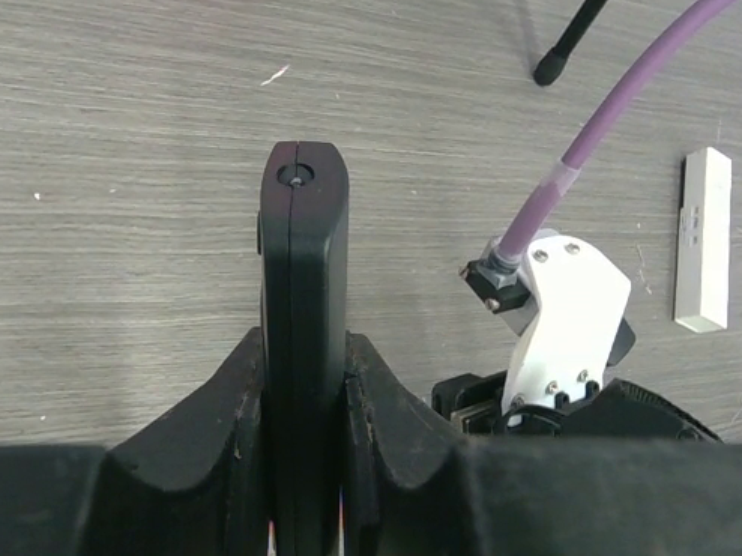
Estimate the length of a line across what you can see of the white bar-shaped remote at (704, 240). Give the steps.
Physical size ~ 3.6 cm
Opposite edges: (680, 239), (729, 241)
Size in the image = sqrt((729 - 680)**2 + (241 - 239)**2) = 49 px
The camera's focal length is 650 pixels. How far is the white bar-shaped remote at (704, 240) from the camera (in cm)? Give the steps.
Distance from the camera = focal length * physical size / size in the image = 650 * 3.6 / 49 = 47.8 cm
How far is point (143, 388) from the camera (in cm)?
31.9
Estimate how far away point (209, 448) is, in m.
0.08
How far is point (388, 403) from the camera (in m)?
0.10
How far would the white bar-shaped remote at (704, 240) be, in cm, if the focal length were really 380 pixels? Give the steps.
Distance from the camera = focal length * physical size / size in the image = 380 * 3.6 / 49 = 27.9 cm
